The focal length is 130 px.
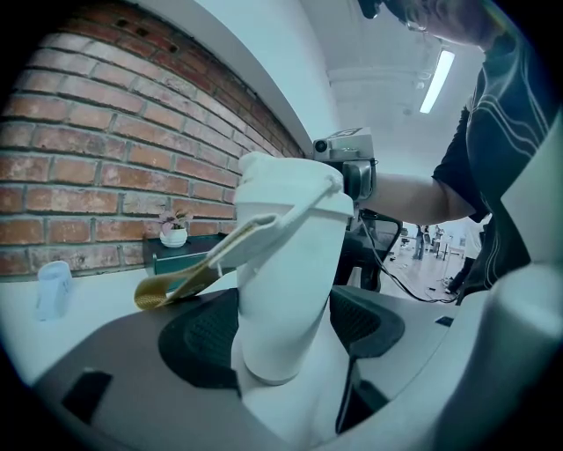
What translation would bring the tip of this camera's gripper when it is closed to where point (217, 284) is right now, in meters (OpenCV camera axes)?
(-0.146, 0.078, 0.146)

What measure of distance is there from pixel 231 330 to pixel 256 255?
0.058m

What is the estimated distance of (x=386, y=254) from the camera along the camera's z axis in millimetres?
734

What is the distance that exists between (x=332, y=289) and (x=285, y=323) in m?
0.038

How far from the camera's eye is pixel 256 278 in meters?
0.068

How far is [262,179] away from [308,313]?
82 millimetres

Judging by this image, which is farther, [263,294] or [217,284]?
[217,284]

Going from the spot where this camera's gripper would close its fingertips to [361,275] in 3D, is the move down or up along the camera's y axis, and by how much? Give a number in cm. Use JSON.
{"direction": "down", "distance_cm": 29.4}

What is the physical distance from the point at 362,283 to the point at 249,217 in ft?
3.333

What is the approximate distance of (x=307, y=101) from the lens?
641 mm

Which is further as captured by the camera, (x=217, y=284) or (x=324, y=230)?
(x=217, y=284)

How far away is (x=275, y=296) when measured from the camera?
6.7 cm

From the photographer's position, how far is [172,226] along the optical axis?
22.9 cm

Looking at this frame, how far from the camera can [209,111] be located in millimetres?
318

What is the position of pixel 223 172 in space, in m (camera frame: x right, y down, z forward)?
(-0.203, -0.180, 0.420)

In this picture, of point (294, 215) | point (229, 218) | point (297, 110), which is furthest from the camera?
point (297, 110)

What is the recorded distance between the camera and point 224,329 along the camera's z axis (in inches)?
2.48

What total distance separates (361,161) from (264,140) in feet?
1.911

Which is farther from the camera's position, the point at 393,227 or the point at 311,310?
the point at 393,227

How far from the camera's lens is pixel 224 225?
0.461m

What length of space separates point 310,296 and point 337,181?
0.064 meters

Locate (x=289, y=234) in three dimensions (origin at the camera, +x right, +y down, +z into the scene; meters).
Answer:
(0.004, 0.005, 0.061)

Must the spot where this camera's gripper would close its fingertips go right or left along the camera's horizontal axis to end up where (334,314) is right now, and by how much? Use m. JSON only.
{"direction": "right", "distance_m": 0.028}

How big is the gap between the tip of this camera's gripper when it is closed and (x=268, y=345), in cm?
5.1

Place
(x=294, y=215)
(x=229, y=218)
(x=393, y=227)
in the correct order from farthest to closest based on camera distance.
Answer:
(x=393, y=227) → (x=229, y=218) → (x=294, y=215)

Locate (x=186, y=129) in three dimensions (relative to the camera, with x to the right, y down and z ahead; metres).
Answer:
(-0.267, -0.266, 0.275)

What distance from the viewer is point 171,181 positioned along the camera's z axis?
280 mm
